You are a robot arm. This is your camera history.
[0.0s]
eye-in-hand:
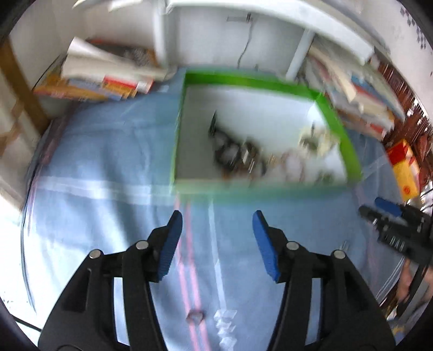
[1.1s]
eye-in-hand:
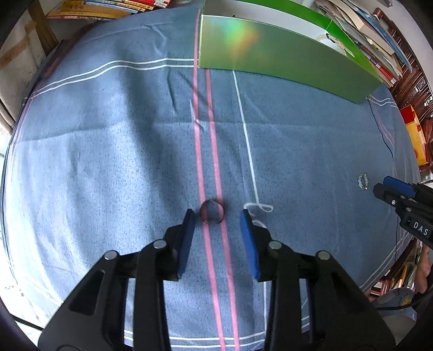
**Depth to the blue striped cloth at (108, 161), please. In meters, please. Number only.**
0.131

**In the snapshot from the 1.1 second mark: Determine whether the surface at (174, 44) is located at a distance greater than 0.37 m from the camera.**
Nope.

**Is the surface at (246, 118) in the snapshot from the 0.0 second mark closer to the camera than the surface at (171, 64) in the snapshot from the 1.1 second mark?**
Nope.

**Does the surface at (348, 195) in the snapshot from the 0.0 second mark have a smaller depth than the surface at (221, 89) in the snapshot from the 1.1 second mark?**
Nope.

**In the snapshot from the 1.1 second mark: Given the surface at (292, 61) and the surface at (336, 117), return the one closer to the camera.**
surface at (292, 61)

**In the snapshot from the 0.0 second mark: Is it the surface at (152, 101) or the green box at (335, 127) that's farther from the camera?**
surface at (152, 101)

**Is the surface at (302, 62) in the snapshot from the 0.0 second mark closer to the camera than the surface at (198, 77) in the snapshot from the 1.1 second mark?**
Nope.

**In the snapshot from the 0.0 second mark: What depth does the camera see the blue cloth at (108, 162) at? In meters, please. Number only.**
0.231

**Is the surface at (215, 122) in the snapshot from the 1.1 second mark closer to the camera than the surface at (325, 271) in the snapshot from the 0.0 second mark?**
Nope.

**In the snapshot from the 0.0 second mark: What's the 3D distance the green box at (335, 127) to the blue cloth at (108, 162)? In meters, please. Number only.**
0.404

